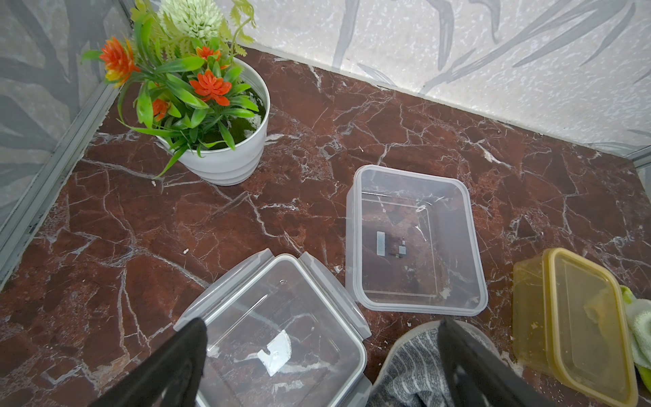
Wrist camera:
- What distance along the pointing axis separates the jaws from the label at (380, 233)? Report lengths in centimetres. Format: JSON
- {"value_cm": 23.8}
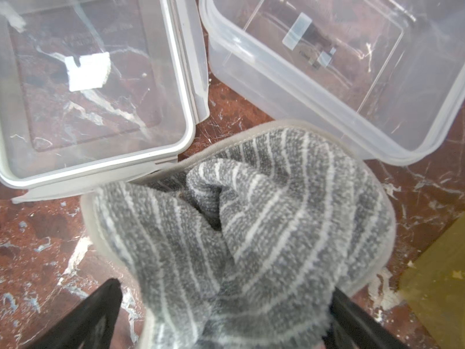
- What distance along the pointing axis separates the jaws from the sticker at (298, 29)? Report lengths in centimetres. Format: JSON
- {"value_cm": 16.7}
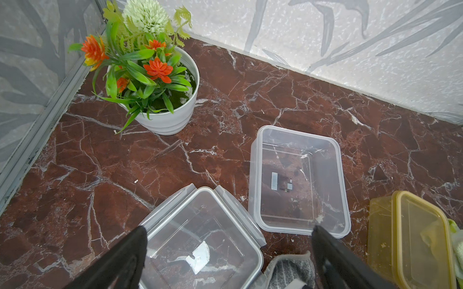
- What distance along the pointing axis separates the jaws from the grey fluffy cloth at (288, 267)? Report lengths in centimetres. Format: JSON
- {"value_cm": 9.2}
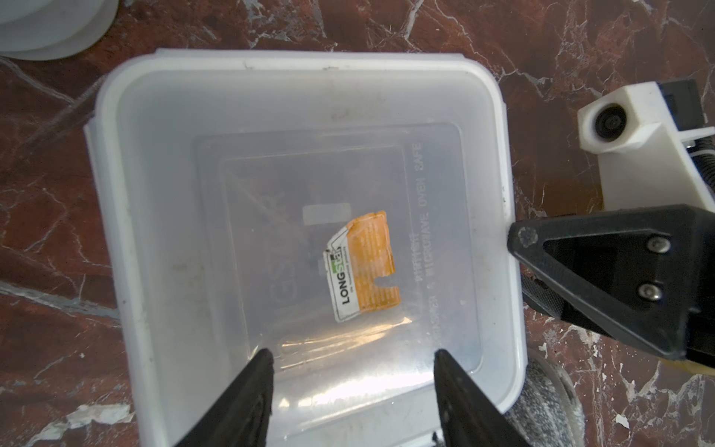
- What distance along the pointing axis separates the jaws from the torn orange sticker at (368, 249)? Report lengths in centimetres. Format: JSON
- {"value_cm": 5.9}
